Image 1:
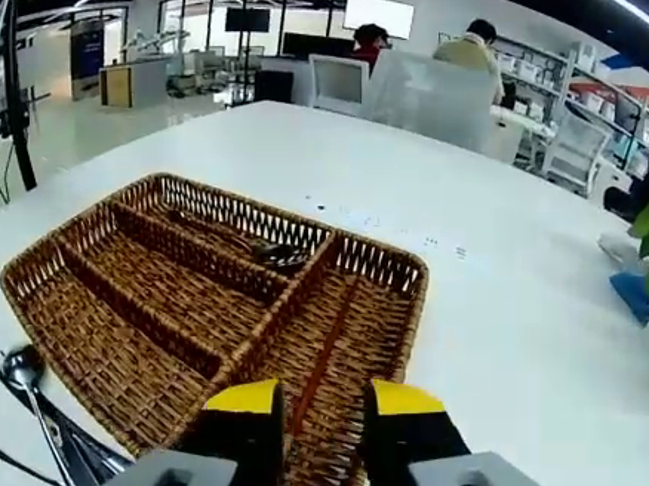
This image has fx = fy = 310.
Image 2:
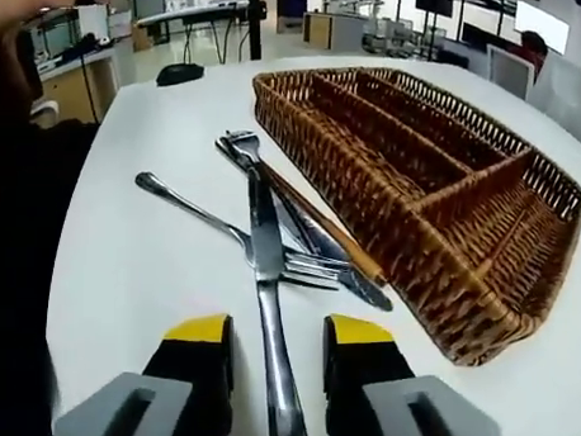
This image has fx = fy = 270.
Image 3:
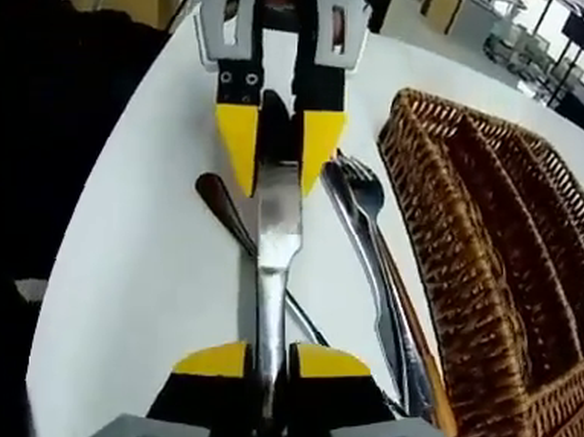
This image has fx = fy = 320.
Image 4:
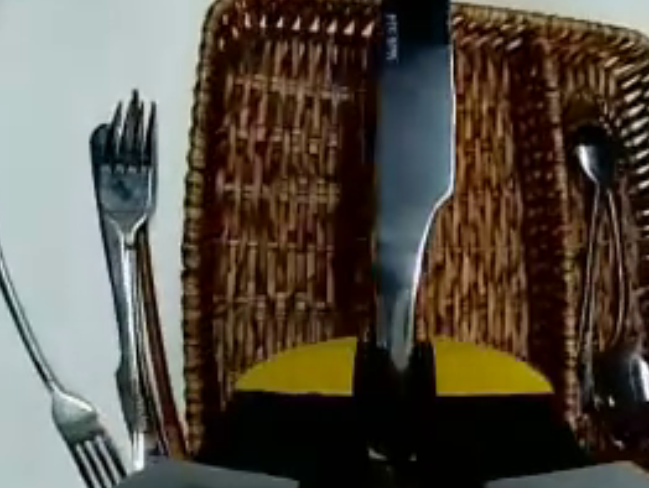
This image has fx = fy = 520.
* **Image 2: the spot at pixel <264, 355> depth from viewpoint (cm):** 12.1
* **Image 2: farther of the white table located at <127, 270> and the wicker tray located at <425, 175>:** wicker tray
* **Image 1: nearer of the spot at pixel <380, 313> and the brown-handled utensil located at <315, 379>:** brown-handled utensil located at <315, 379>
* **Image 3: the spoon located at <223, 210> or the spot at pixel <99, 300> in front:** spot at pixel <99, 300>
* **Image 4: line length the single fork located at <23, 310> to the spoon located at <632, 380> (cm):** 32.7
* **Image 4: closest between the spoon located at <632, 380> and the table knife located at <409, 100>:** table knife
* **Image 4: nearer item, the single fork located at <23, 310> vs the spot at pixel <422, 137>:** spot at pixel <422, 137>
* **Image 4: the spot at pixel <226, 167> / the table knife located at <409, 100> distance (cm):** 14.7
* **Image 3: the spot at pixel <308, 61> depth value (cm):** 13.7
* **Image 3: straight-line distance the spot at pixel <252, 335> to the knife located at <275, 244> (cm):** 5.4
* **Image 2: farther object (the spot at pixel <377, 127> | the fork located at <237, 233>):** spot at pixel <377, 127>
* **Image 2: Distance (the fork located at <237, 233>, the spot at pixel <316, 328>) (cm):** 8.3
